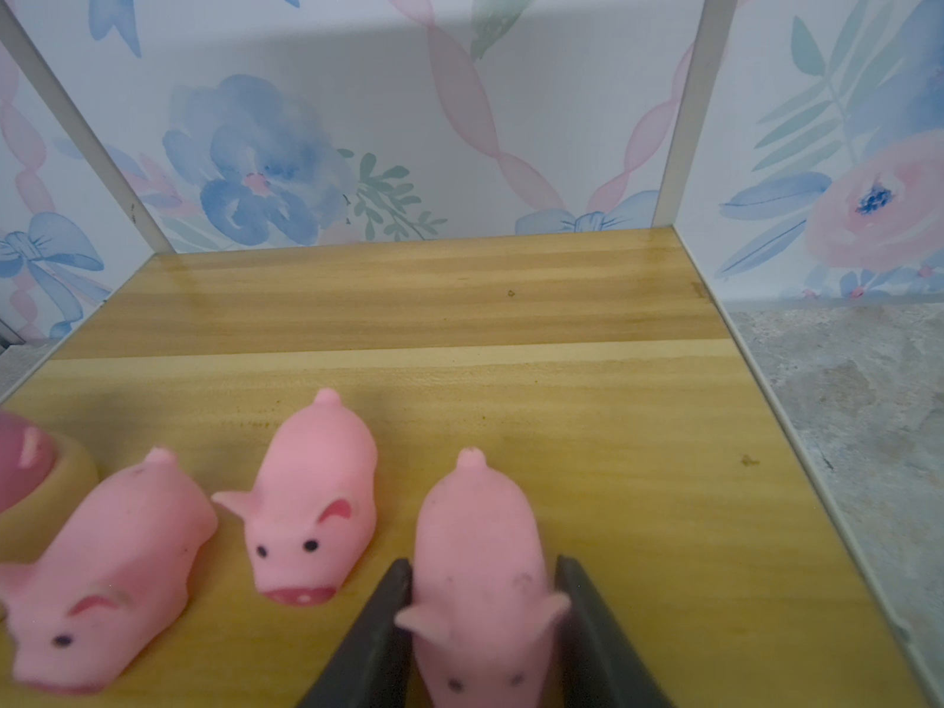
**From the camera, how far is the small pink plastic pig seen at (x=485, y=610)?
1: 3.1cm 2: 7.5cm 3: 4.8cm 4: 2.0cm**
2

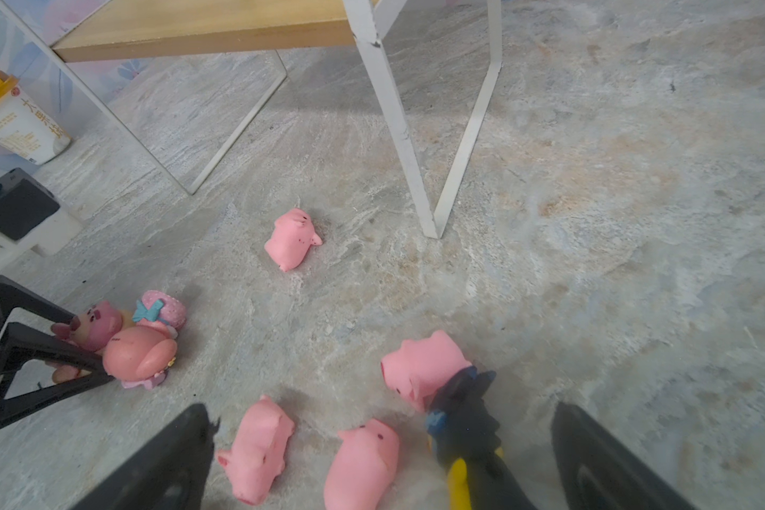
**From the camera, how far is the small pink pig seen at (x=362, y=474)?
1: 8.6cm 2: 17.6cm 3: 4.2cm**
2

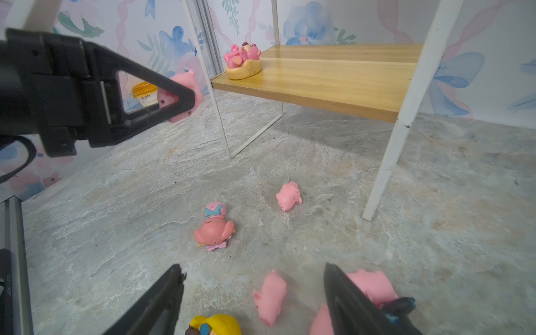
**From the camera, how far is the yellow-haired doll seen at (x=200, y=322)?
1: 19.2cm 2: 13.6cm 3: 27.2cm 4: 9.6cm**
1

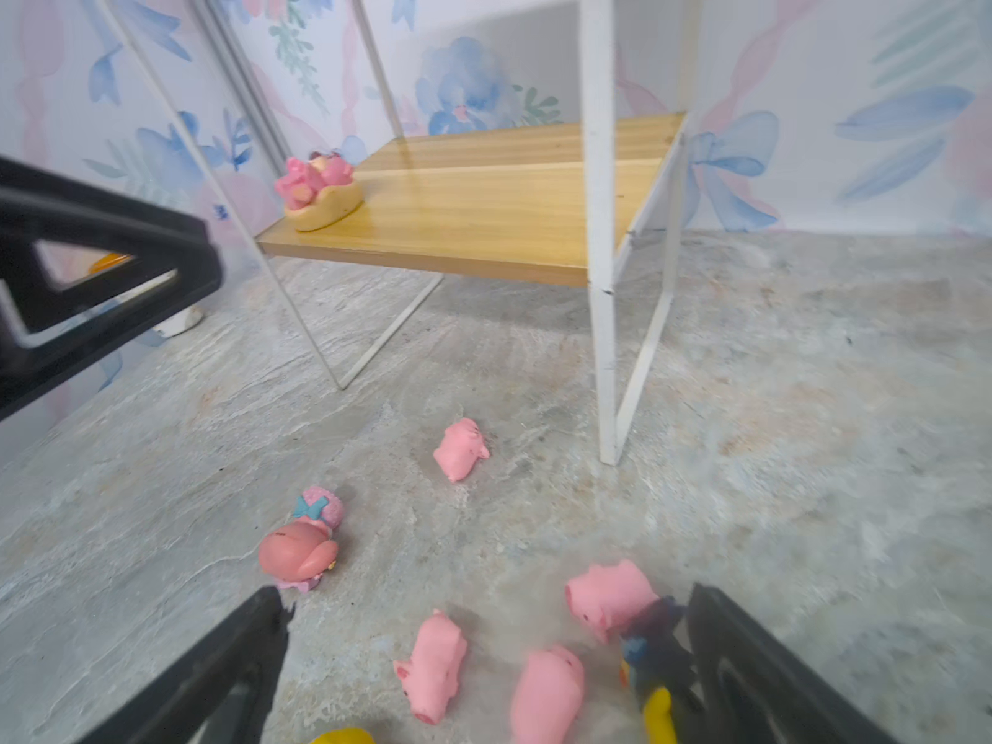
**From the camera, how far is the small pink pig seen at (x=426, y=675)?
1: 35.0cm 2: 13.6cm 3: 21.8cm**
3

